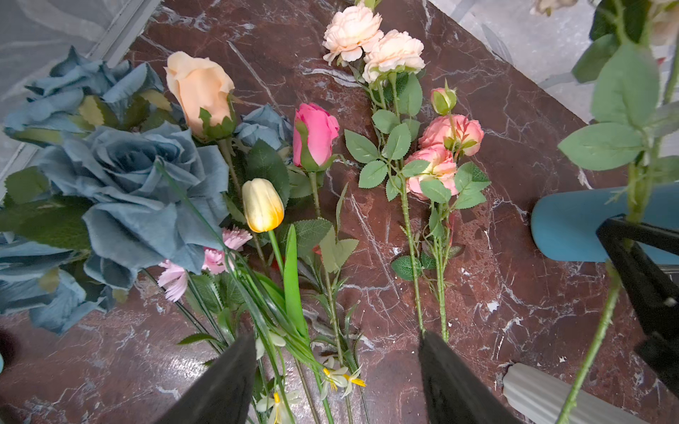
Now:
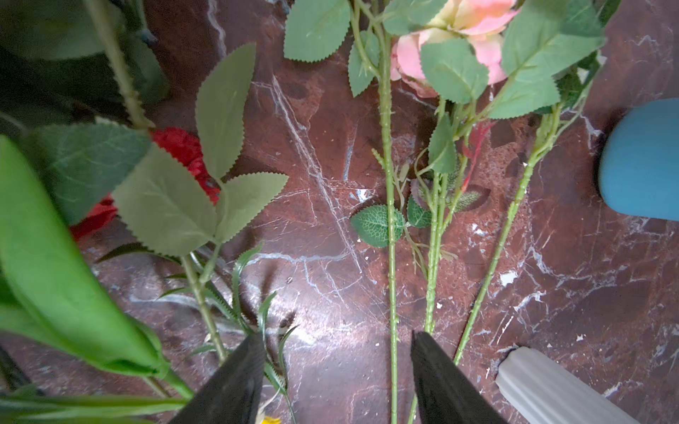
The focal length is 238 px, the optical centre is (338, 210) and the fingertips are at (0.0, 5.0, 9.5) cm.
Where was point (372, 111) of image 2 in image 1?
[398, 207]
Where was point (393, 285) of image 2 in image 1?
[419, 306]
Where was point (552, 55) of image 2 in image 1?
[475, 185]
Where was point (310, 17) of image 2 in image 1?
[370, 171]
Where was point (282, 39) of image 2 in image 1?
[357, 179]
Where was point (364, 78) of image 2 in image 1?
[394, 193]
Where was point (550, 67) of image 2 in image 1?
[476, 188]
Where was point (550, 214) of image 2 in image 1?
[510, 262]
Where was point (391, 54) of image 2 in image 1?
[406, 183]
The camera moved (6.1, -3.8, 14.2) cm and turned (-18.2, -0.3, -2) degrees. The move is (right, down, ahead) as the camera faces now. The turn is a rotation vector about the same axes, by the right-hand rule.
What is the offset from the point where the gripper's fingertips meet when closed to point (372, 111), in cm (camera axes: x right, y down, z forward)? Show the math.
Match in image 1: (398, 207)
Lens distortion: small
Without the rotation = (398, 207) rotated by (18.2, 0.3, 2) degrees = (404, 131)
Disparity in x = 404 - 372 = 32 px
Pixels from centre = 404 - 338 = 66 px
Depth = (focal length · move right - pixels from centre · move ahead) / disparity = (238 · 6.1 - 66 · 14.2) / 32 = (1451.8 - 937.2) / 32 = 514.6 / 32 = 16.1 cm
Right of the camera ≈ 2.3 cm
Down from the camera ≈ -6.2 cm
Offset = (right, down, depth) - fingertips = (2.3, -6.2, 16.1) - (0.0, 5.0, 9.5) = (2.3, -11.2, 6.6) cm
Between the fingers? no
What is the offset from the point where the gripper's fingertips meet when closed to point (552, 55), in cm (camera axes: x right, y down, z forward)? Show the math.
Match in image 1: (475, 185)
Lens distortion: small
Without the rotation = (475, 185) rotated by (18.2, 0.3, 2) degrees = (491, 108)
Disparity in x = 491 - 552 = -61 px
Pixels from centre = 491 - 338 = 153 px
Depth = (focal length · move right - pixels from centre · move ahead) / disparity = (238 · 6.1 - 153 · 14.2) / (-61) = (1451.8 - 2172.6) / (-61) = -720.8 / (-61) = 11.8 cm
Right of the camera ≈ 10.7 cm
Down from the camera ≈ -7.3 cm
Offset = (right, down, depth) - fingertips = (10.7, -7.3, 11.8) - (0.0, 5.0, 9.5) = (10.7, -12.3, 2.3) cm
Between the fingers? no
